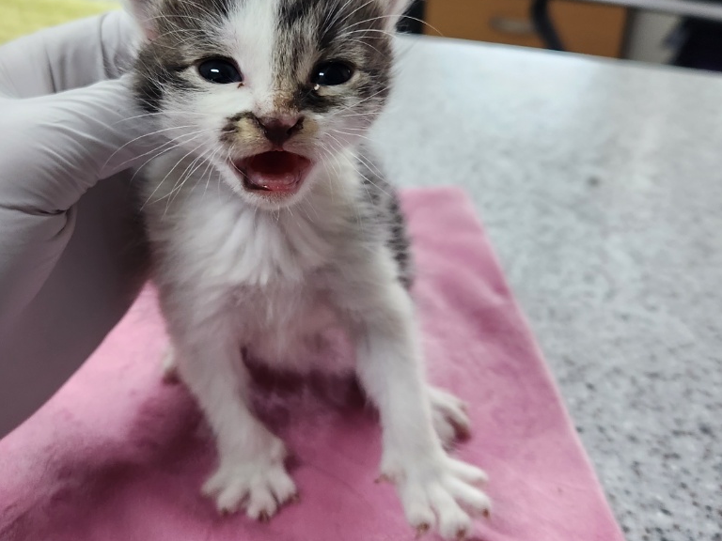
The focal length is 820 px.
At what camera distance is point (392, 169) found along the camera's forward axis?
1155 mm

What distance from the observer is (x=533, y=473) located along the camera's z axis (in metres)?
0.71

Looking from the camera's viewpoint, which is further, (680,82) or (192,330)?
(680,82)

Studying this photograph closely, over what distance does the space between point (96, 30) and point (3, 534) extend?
449 millimetres

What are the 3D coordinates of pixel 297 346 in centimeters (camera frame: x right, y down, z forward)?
(-6, 7, 72)

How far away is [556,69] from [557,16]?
2.59 ft

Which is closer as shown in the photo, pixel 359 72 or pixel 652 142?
pixel 359 72

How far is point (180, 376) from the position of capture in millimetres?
738

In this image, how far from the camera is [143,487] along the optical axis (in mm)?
664

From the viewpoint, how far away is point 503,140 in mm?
1257

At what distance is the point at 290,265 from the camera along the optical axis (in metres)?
0.62

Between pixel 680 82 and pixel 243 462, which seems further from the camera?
pixel 680 82

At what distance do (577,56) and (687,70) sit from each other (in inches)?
8.1

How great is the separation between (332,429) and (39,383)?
255 mm

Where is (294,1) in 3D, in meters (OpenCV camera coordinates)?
(-0.05, -0.19, 0.55)

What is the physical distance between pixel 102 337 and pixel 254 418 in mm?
157

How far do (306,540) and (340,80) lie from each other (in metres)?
0.34

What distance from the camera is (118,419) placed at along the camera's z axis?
28.5 inches

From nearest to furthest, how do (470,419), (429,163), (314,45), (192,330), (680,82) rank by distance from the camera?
(314,45), (192,330), (470,419), (429,163), (680,82)

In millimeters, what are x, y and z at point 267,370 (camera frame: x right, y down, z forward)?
(-91, 95, 788)

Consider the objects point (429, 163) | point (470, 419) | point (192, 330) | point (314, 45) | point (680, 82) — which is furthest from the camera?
point (680, 82)

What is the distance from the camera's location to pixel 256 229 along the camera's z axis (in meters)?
0.61

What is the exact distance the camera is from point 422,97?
4.48 feet
